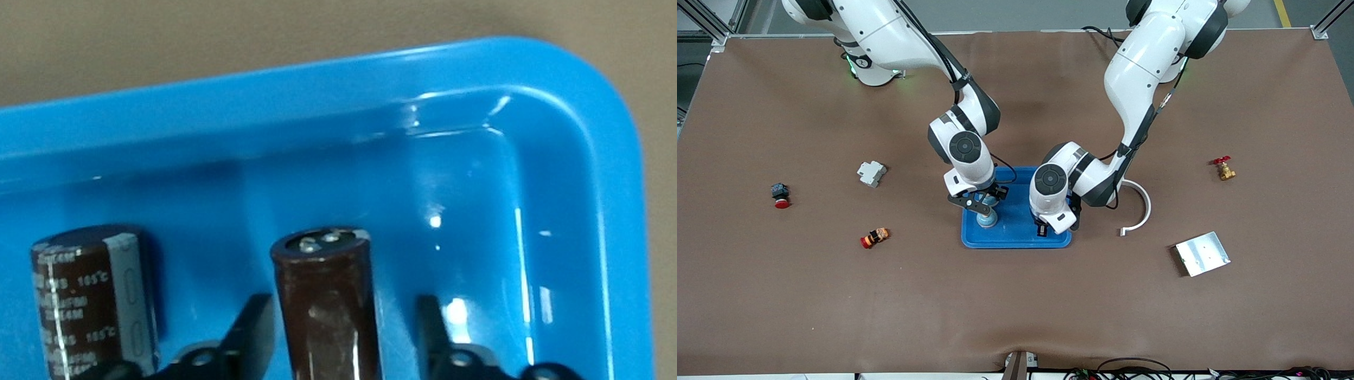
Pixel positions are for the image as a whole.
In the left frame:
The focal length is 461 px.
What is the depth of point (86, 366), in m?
0.128
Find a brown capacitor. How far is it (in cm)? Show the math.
Position in the image: (330, 334)
Edge pixels: (286, 340), (377, 330)
Apparent span = sqrt((377 - 286)^2 + (340 - 330)^2) = 92 px
Real span ≈ 2.5 cm
Distance = focal length * real span / apparent span = 461 * 2.5 / 92 = 12.5 cm
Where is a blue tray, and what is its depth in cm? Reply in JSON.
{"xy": [580, 180], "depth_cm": 12.3}
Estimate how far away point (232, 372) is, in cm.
12.2
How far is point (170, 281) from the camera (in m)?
0.154
